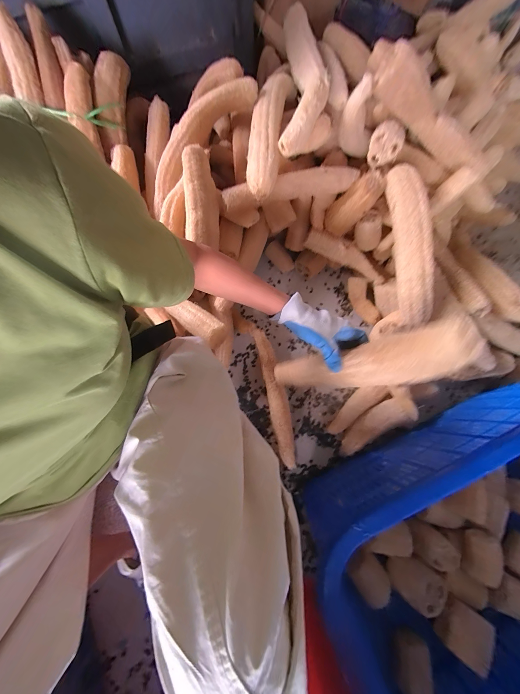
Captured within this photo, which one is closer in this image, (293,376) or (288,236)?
(293,376)

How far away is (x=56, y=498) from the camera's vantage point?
11.56 inches

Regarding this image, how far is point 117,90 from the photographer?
25.96 inches

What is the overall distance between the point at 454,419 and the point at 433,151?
70.9 cm

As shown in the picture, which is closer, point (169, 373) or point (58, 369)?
point (58, 369)

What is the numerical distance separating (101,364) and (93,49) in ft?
3.847

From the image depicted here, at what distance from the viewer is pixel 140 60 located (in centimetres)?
78.1

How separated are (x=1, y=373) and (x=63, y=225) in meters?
0.115

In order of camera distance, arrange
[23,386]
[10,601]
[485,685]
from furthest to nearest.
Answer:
[485,685] → [10,601] → [23,386]

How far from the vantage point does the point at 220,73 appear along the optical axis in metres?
0.574

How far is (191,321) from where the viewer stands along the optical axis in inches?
22.29

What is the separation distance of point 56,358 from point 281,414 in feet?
1.918

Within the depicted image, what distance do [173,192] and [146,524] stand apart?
0.658 m

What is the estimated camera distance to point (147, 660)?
61.5 centimetres

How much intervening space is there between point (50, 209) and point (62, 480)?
0.996 ft

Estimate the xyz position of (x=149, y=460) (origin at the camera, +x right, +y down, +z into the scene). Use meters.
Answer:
(-0.128, 0.128, 0.278)

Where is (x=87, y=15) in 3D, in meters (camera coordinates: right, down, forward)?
(-0.529, -1.017, 0.664)

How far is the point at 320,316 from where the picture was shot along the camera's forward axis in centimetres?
42.1

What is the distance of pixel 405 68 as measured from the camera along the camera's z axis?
0.512 m

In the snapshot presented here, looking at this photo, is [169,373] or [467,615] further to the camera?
[467,615]

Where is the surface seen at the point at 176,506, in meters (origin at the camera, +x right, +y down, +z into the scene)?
(-0.088, 0.165, 0.257)

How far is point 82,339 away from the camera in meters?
0.185

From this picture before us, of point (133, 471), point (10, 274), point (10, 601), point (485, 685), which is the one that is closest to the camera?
point (10, 274)
